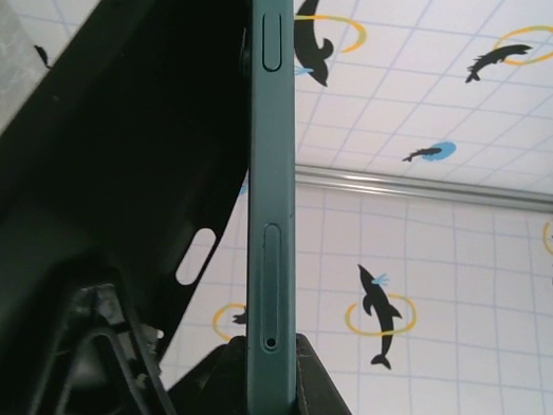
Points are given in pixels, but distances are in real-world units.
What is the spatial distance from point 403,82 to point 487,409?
1.963 feet

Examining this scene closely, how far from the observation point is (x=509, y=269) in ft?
2.736

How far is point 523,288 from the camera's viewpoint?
0.826 m

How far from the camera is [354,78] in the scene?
562 millimetres

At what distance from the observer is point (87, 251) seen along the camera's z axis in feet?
0.299

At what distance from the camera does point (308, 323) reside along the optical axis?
29.36 inches

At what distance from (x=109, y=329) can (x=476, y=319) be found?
0.834 metres

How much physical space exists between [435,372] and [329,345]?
20.0 cm

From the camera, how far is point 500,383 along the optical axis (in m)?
0.762

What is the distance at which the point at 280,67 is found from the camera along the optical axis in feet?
0.244

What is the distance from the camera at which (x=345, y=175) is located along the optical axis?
817 millimetres

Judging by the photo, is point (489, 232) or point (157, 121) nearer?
point (157, 121)

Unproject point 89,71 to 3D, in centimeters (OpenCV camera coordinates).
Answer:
(-3.5, -2.5, 7.6)

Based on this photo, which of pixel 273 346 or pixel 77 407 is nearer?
pixel 273 346

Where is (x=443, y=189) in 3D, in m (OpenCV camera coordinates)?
(0.333, -0.036, 0.838)

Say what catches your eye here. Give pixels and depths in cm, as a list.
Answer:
- black phone case [136,170]: 9.6 cm

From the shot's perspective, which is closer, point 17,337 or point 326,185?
point 17,337

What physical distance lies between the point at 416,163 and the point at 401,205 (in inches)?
4.02
